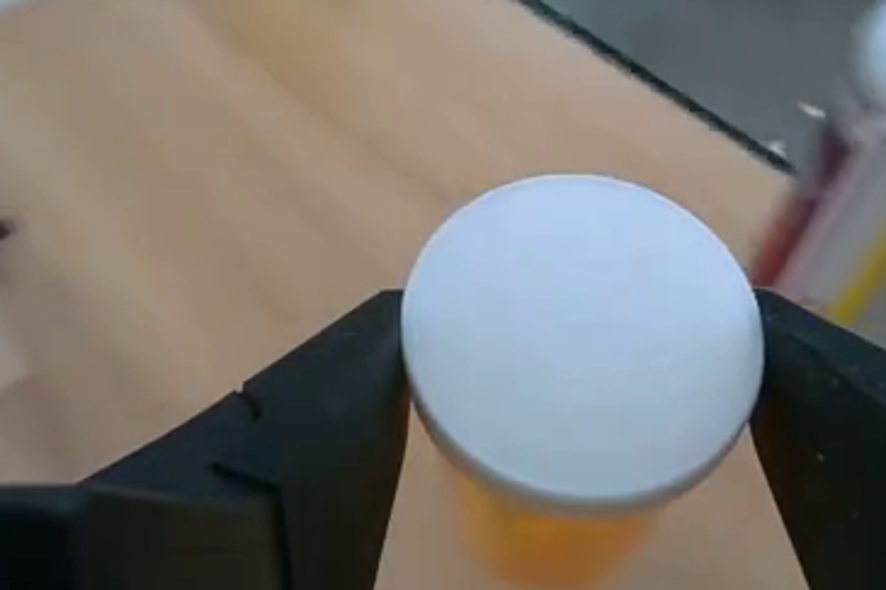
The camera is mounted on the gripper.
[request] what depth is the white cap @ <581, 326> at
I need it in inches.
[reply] 4
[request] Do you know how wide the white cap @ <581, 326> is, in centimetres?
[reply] 4
